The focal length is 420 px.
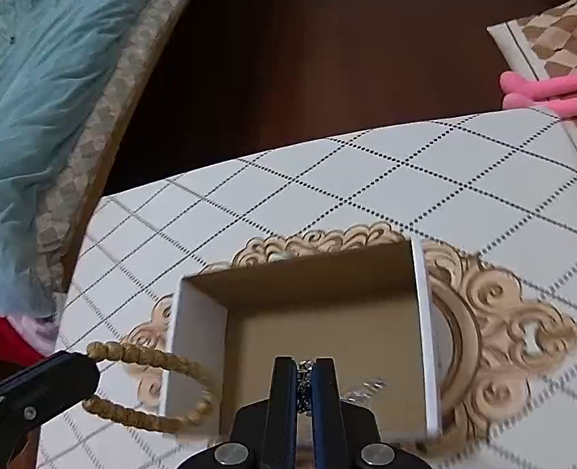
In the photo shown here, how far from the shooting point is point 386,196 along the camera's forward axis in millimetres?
358

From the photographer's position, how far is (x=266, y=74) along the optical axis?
51.28 inches

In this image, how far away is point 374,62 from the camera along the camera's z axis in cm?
113.5

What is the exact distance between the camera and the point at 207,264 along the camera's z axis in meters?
0.40

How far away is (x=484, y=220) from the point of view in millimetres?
309

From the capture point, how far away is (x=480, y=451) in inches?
9.03

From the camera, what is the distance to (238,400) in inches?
12.49

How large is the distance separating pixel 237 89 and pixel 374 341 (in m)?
1.18

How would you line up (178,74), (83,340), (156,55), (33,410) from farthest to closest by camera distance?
(178,74) → (156,55) → (83,340) → (33,410)

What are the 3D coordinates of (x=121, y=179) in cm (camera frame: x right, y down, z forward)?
(-56.2, -19.2, 134.0)

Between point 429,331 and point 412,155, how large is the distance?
0.20 m

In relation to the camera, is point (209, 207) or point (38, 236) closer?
point (209, 207)

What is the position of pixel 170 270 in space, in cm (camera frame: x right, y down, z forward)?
(-12.0, 3.5, 41.9)

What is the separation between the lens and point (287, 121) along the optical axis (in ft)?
3.75

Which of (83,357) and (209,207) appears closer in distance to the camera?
(83,357)

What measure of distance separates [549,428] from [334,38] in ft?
4.28

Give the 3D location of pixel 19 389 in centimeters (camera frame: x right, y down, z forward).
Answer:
(-10.1, 5.5, 12.6)

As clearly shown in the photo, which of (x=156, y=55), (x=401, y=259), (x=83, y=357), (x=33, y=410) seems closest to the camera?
(x=33, y=410)

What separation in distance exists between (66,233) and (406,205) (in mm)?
541

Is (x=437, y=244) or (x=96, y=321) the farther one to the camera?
(x=96, y=321)

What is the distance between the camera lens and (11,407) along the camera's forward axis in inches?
4.52

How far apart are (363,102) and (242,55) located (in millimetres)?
589

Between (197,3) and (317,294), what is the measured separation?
2.08m
